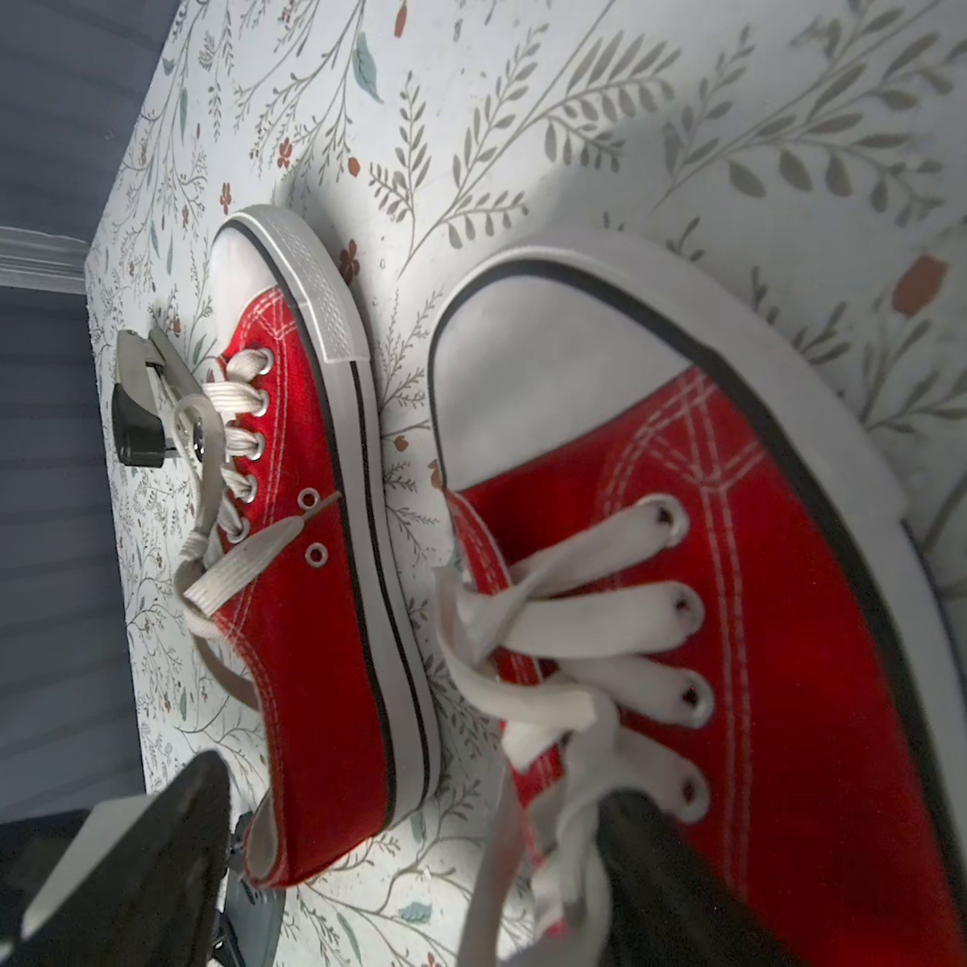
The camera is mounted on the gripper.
Sighting down the gripper, is the shoe at <283, 578> within 20 mm of that line? Write 1 for yes and 0 for no.
Answer: 0
Along the approach direction, how far is the shoe at <283, 578> past the fingertips in millimeters? A rough figure will do.
Answer: 92 mm
